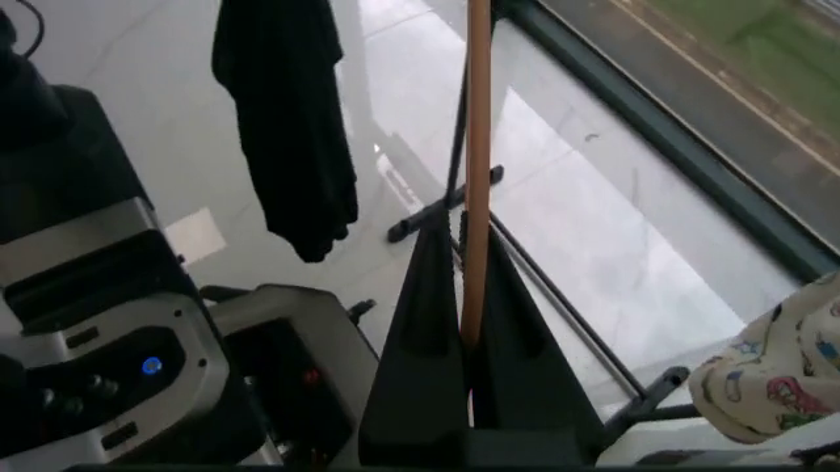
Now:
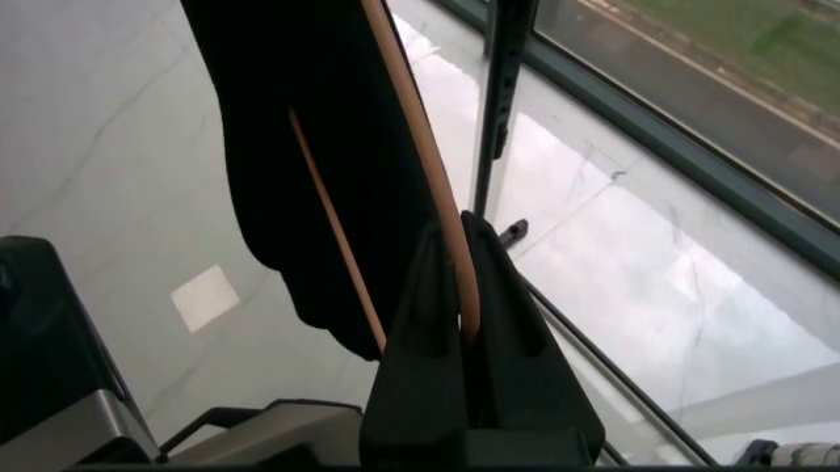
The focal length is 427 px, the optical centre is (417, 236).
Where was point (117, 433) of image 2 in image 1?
[148, 226]
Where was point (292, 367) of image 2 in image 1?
[276, 272]
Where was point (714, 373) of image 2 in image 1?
[648, 313]
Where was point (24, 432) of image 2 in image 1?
[81, 217]
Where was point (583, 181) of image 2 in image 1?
[560, 139]
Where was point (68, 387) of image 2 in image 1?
[113, 194]
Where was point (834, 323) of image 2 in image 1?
[756, 282]
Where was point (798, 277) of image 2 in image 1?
[735, 241]
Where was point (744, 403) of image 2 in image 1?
[669, 339]
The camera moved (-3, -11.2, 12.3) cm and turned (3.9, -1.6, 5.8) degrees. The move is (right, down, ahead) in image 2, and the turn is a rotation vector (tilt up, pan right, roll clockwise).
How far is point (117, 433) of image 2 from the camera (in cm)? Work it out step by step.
In image 1: (148, 226)
Lens distortion: small
With the camera's turn undone = (148, 226) rotated by (-3.9, 1.6, -5.8) degrees = (165, 281)
Parallax in y = 281 - 433 = -152 px
Pixels from centre = 281 - 236 = 45 px
Depth = (focal length · move down - pixels from centre · move ahead) / parallax = (427 · (-11.2) - 45 · 12.3) / (-152) = (-4782.4 - 553.5) / (-152) = -5335.9 / (-152) = 35.1 cm
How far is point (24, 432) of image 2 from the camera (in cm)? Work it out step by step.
In image 1: (81, 217)
Lens distortion: small
With the camera's turn undone = (81, 217) rotated by (-3.9, 1.6, -5.8) degrees = (101, 279)
Parallax in y = 279 - 432 = -153 px
Pixels from centre = 279 - 236 = 43 px
Depth = (focal length · move down - pixels from centre · move ahead) / parallax = (427 · (-11.2) - 43 · 12.3) / (-153) = (-4782.4 - 528.9) / (-153) = -5311.3 / (-153) = 34.7 cm
